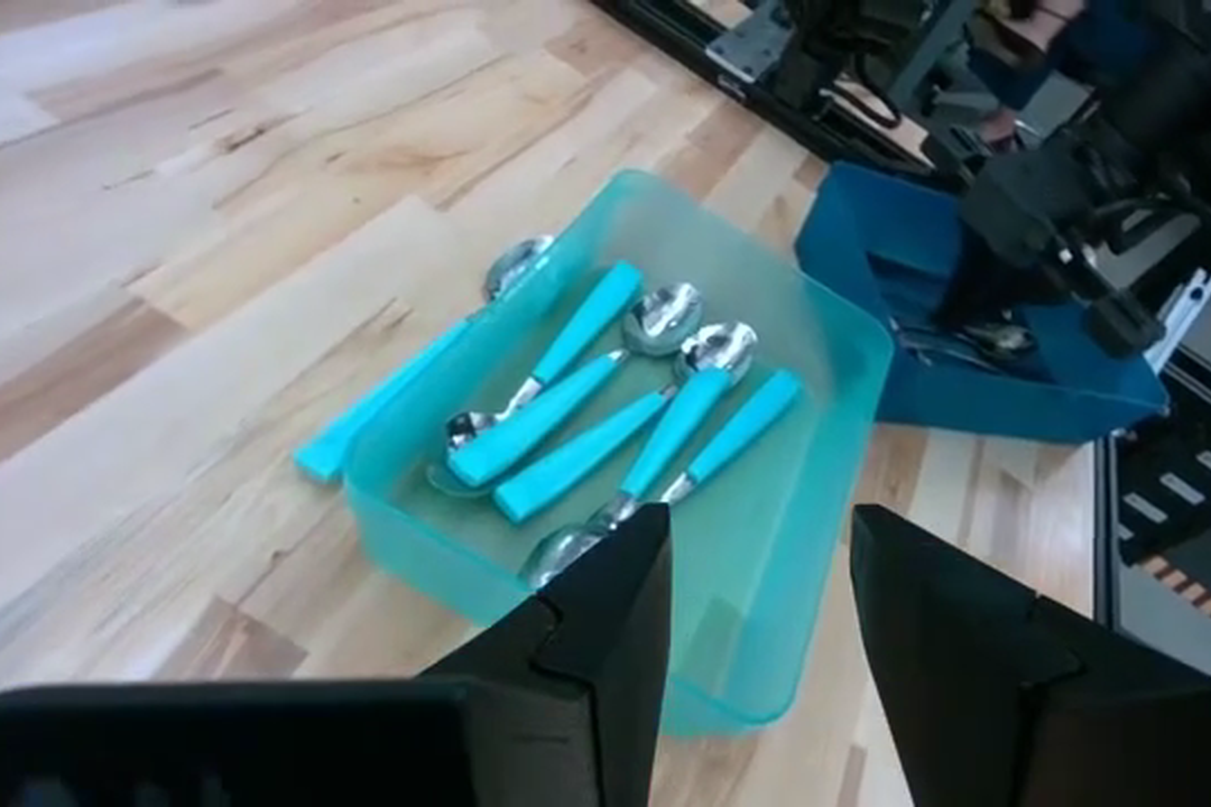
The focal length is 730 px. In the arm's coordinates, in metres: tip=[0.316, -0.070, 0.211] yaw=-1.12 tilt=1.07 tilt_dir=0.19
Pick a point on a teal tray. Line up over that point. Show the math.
Teal tray: pixel (761, 523)
Where the gripper would land: (471, 794)
Error right in the picture ≈ 0.127 m
Error up in the picture ≈ 0.141 m
Picture right, in the arm's axes = (cos(yaw), sin(yaw)) = (cos(-1.12), sin(-1.12)) = (0.436, -0.900)
Picture up, in the arm's axes = (-sin(yaw), cos(yaw)) = (0.900, 0.436)
Move = error right × picture right + error up × picture up = 0.127 × (0.436, -0.900) + 0.141 × (0.900, 0.436) = (0.182, -0.053) m
New position = tip + move = (0.316, -0.070) + (0.182, -0.053) = (0.498, -0.123) m
Distance to move = √(0.182² + (-0.053)²) = 0.190 m
Lined up to begin with (within 0.02 m)? 0.190 ≥ 0.02, so no
